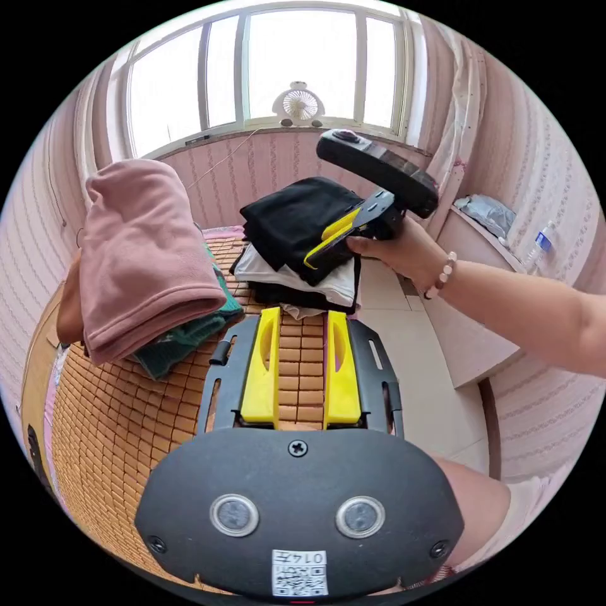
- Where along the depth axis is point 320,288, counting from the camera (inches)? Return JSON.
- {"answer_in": 15.8}
